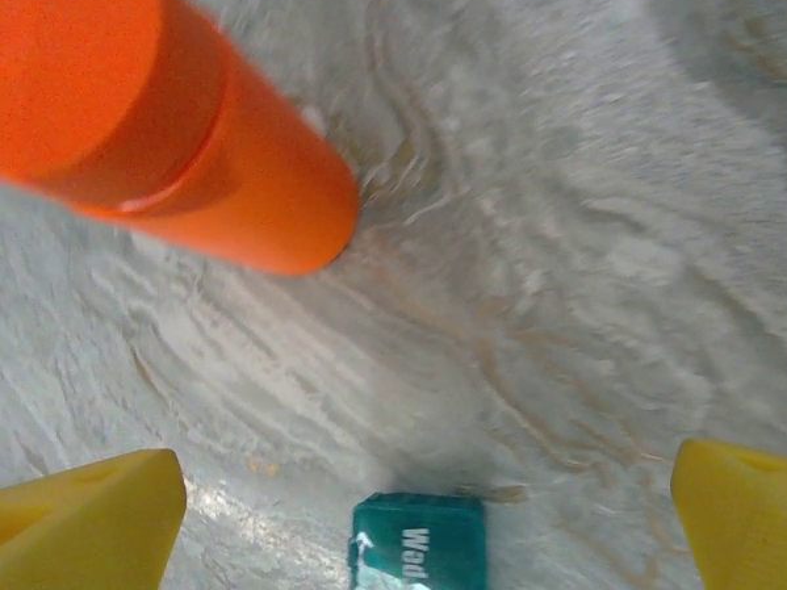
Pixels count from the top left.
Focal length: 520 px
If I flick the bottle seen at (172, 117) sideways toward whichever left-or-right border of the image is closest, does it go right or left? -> left
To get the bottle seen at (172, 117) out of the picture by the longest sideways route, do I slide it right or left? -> right
